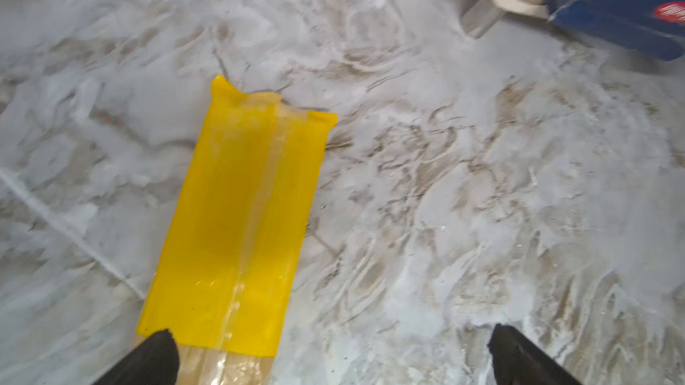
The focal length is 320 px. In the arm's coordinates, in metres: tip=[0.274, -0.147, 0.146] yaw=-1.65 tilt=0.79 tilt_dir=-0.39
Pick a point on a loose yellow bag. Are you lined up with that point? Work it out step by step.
Loose yellow bag: at (242, 214)
Spot straight below the gripper: (284, 302)
Error right in the picture ≈ -0.028 m
Error up in the picture ≈ 0.049 m
Picture right, in the arm's axes = (cos(yaw), sin(yaw)) = (cos(-1.65), sin(-1.65)) = (-0.079, -0.997)
Picture up, in the arm's axes = (-sin(yaw), cos(yaw)) = (0.997, -0.079)
Move = error right × picture right + error up × picture up = -0.028 × (-0.079, -0.997) + 0.049 × (0.997, -0.079) = (0.051, 0.024) m
New position = tip + move = (0.274, -0.147) + (0.051, 0.024) = (0.325, -0.123) m
Length of the move = √(0.051² + 0.024²) = 0.056 m
Lined up (within 0.02 m)? 0.056 ≥ 0.02, so no
